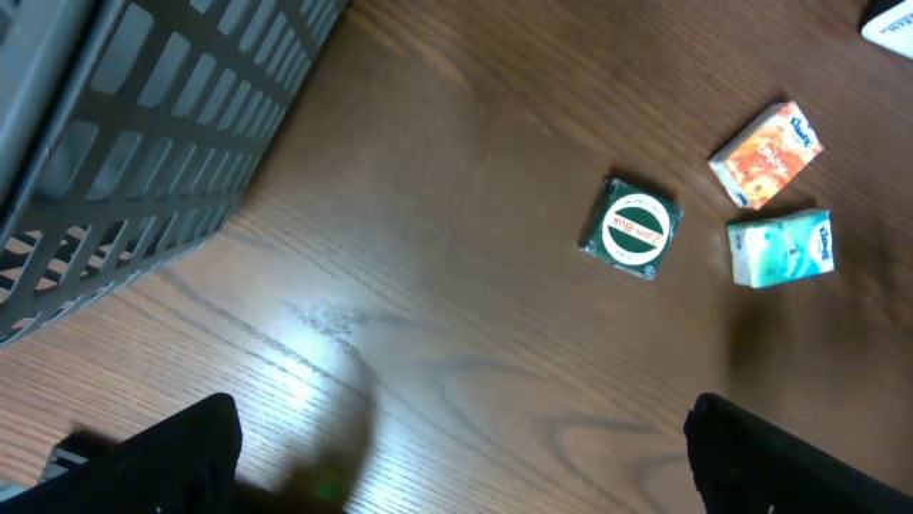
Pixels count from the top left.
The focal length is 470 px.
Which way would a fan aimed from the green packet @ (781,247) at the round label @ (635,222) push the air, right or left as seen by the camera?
left
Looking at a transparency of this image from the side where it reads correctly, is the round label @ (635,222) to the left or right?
right
